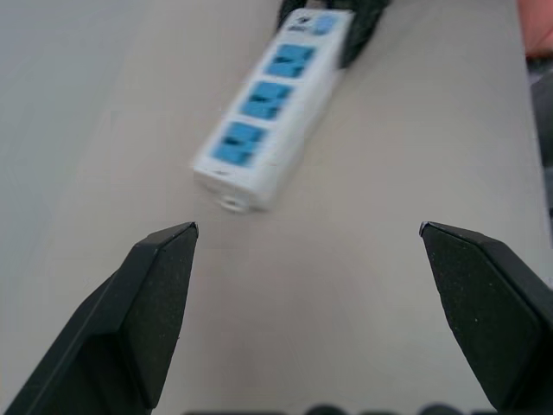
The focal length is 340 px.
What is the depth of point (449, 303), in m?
0.087
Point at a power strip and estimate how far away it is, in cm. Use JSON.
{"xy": [254, 149], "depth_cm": 22.8}
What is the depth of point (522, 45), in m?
0.264
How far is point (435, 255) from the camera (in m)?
0.097
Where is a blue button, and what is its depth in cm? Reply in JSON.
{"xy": [325, 22], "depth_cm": 25.7}
